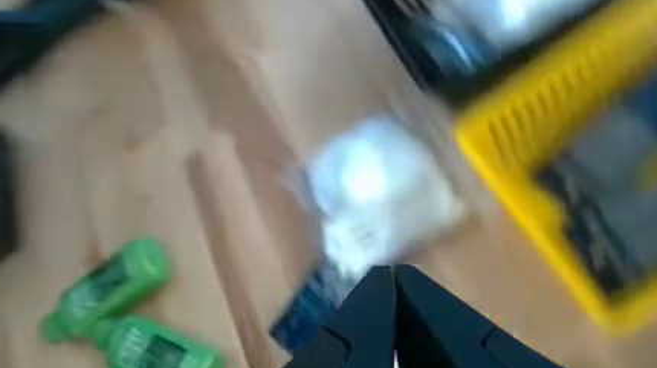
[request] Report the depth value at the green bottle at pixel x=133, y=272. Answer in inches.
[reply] About 13.0 inches.
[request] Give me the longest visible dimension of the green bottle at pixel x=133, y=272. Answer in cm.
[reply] About 10.2 centimetres.
